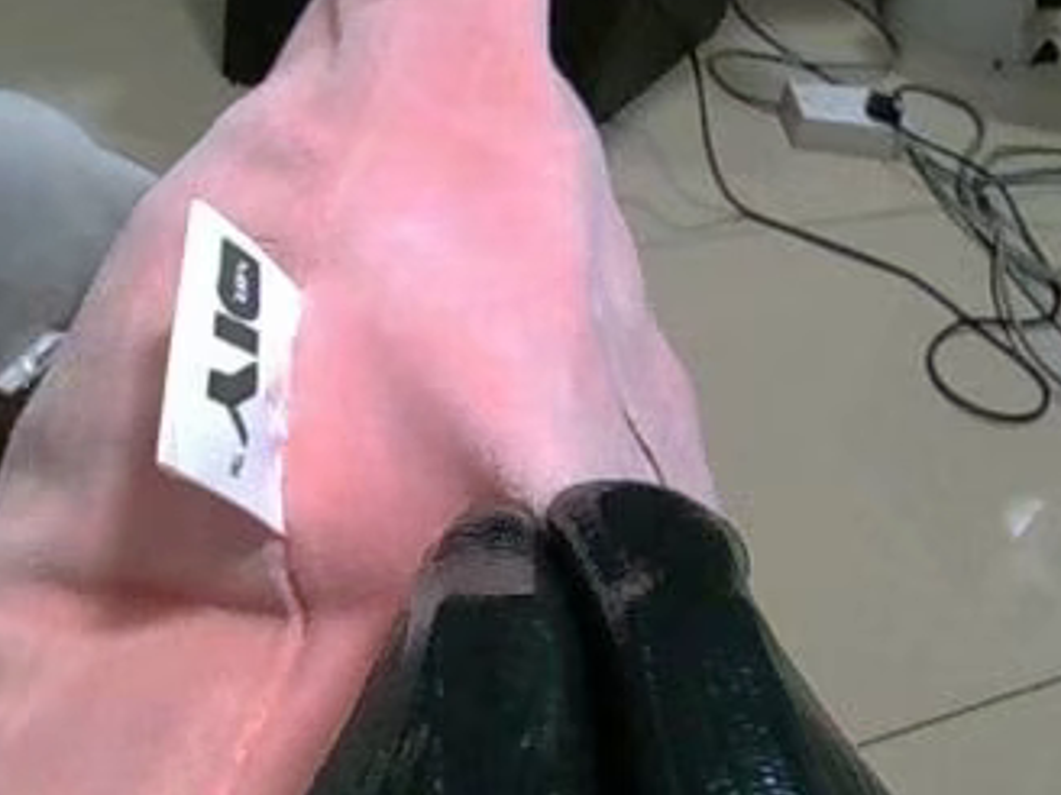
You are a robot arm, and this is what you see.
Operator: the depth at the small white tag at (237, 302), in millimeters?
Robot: 136 millimeters
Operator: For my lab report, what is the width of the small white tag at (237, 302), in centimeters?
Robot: 1.2 centimeters
